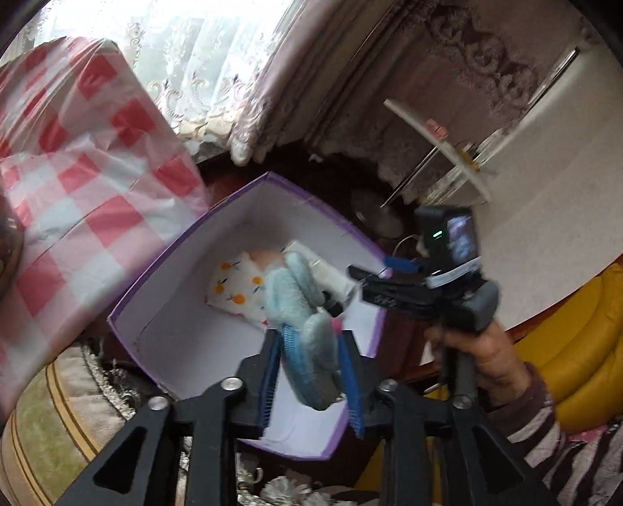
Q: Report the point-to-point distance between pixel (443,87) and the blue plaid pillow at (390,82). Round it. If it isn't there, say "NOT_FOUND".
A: NOT_FOUND
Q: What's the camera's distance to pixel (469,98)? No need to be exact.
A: Roughly 1119 millimetres
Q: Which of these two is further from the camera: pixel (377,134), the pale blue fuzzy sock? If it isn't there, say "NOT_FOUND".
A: Pixel (377,134)
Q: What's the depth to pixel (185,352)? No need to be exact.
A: Roughly 271 millimetres
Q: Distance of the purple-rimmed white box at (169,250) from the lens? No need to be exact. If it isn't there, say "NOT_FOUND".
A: Roughly 228 millimetres
